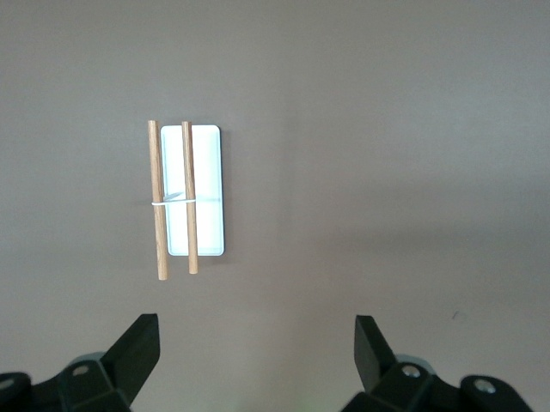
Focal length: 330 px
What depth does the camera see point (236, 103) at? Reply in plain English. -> The distance from the camera to point (236, 103) is 58.3 cm.
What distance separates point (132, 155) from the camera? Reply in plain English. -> The distance from the camera to point (132, 155) is 60.1 cm.
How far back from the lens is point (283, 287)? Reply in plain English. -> The distance from the camera to point (283, 287) comes out to 63.2 cm.
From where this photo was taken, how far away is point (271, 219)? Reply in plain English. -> The estimated depth of point (271, 219) from the camera is 61.2 cm.
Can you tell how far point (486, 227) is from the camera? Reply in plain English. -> The z-distance from the camera to point (486, 227) is 60.4 cm.
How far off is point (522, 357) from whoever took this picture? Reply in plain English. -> Judging by eye, point (522, 357) is 64.1 cm from the camera.
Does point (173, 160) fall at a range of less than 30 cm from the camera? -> no
